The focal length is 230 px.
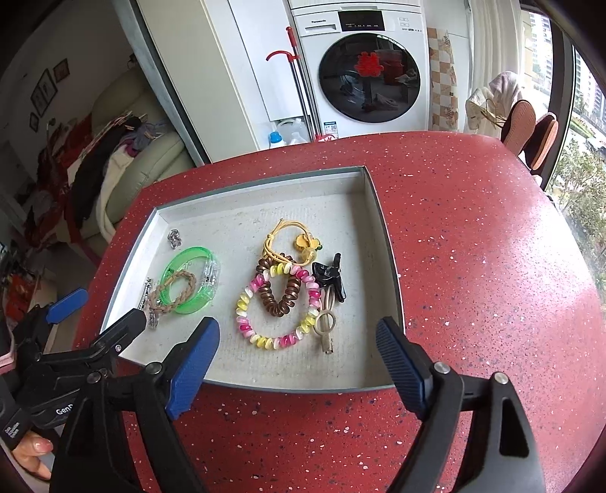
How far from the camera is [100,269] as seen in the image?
12.39 inches

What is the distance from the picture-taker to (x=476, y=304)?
153 millimetres

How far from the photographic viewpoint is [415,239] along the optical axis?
20.5cm

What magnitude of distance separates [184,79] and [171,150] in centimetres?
33.6

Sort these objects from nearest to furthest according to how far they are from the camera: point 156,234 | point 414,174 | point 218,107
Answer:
point 414,174 → point 156,234 → point 218,107

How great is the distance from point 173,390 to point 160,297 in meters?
0.188

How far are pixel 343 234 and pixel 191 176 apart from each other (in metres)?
0.323

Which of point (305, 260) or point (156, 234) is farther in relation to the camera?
point (156, 234)

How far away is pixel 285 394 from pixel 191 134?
1.114 metres

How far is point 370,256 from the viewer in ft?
0.661

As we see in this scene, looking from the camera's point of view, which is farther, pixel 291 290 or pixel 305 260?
pixel 305 260

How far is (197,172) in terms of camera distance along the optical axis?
1.284ft

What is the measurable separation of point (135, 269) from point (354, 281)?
0.262m

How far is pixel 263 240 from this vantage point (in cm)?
24.2

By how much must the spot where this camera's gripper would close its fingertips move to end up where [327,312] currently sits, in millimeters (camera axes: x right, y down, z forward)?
(22, 4, 45)

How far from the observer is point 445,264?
18.2 centimetres

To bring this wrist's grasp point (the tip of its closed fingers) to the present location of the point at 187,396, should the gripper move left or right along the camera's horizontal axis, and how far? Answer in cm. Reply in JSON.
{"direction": "left", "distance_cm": 4.2}

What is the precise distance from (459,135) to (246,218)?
38.7cm

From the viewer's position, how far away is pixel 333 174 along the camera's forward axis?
238mm

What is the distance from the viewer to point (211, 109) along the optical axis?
78.1 cm

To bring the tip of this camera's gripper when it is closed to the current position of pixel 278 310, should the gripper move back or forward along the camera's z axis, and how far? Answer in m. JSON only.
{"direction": "forward", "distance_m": 0.048}

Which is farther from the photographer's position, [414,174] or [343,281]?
[414,174]

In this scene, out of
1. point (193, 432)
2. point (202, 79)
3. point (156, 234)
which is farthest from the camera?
point (202, 79)

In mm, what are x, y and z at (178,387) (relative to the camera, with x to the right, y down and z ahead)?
(-41, 45, 65)

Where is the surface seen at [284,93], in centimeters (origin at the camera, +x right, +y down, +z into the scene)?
(-6.2, -85.0, 97.6)

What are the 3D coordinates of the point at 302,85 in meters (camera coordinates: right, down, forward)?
(0.022, -0.712, 0.768)

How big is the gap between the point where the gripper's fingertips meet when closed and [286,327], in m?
0.057
